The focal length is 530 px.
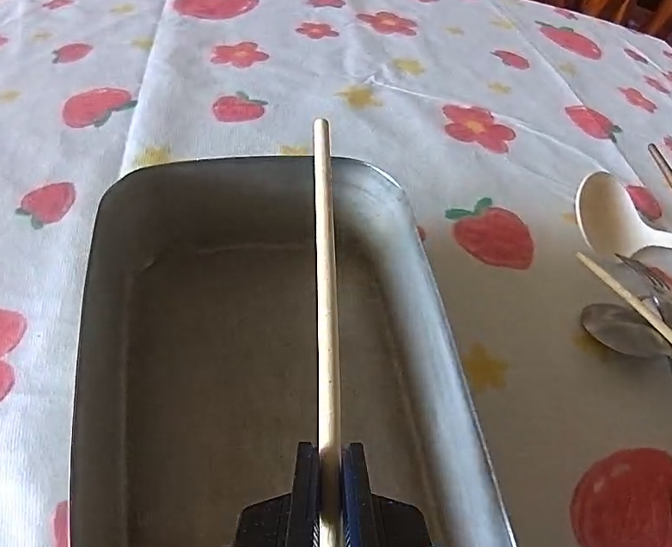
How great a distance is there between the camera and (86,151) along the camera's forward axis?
0.29 meters

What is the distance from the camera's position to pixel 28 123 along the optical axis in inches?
12.00

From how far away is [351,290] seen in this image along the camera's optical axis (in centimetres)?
24.3

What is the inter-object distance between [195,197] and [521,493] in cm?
18.3

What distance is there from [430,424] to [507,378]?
56 mm

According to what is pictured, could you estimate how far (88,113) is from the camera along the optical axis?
1.033 ft

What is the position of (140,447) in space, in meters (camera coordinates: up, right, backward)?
(-0.065, -0.074, -0.183)

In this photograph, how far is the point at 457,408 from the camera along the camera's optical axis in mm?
163

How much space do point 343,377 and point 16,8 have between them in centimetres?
52.5

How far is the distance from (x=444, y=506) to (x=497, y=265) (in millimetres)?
135

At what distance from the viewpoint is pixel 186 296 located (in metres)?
0.23

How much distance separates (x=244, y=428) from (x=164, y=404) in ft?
0.11

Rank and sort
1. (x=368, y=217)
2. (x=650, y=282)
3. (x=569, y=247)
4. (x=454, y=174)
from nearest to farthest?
(x=368, y=217), (x=650, y=282), (x=569, y=247), (x=454, y=174)

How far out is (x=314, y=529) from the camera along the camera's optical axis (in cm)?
8.6

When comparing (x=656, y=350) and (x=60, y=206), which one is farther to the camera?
(x=60, y=206)

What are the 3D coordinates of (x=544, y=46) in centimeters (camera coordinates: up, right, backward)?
(23.8, 21.3, -48.2)

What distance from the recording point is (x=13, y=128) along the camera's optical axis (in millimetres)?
301

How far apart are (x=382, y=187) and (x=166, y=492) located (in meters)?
0.15

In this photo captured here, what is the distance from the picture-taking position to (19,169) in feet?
0.90

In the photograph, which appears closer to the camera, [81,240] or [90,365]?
[90,365]

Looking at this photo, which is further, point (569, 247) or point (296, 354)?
point (569, 247)

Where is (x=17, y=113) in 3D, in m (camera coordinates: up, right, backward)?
(0.118, -0.221, -0.311)

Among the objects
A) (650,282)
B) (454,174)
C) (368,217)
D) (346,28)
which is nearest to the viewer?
(368,217)
